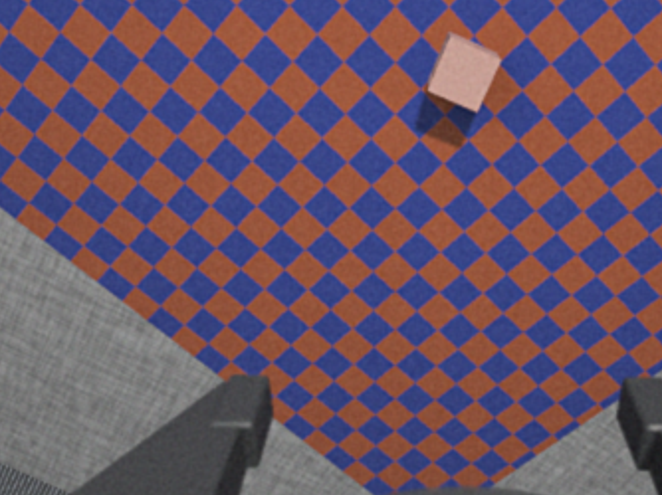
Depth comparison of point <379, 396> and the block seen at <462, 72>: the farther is point <379, 396>.
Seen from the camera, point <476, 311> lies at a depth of 34 cm.
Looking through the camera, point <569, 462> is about 37 cm away.
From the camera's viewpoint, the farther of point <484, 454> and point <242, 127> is point <484, 454>.
